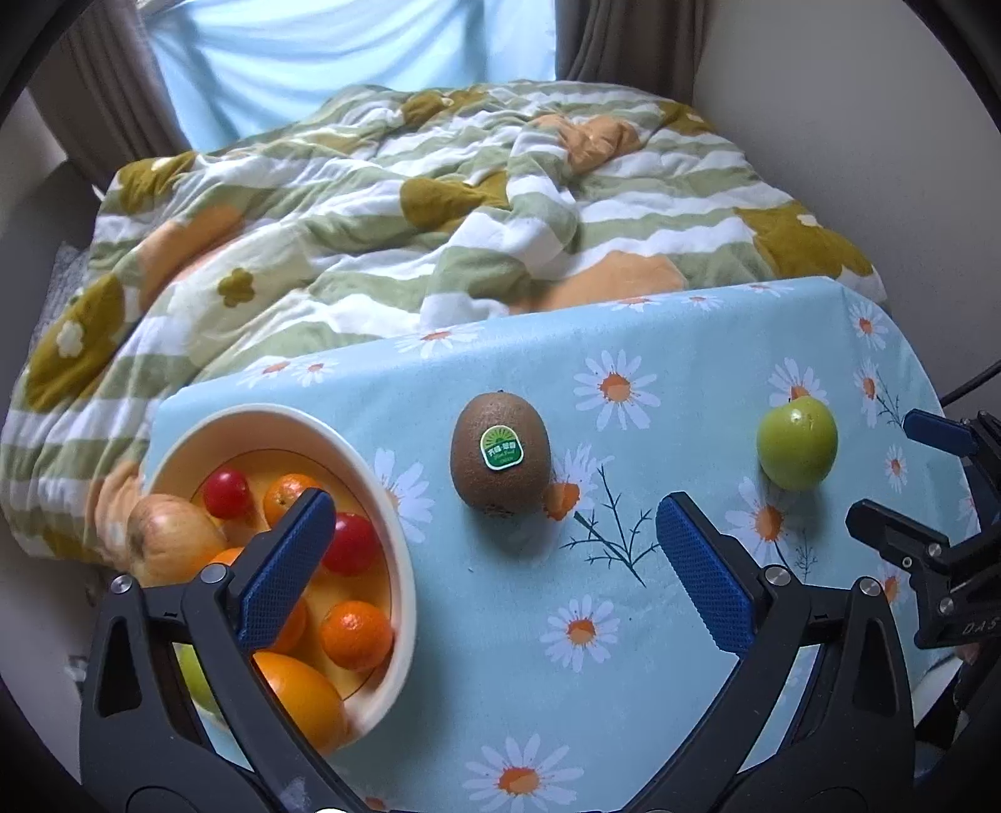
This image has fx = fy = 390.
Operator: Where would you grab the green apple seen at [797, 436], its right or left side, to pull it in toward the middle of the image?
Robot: left
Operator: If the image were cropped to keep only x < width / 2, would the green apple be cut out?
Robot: yes
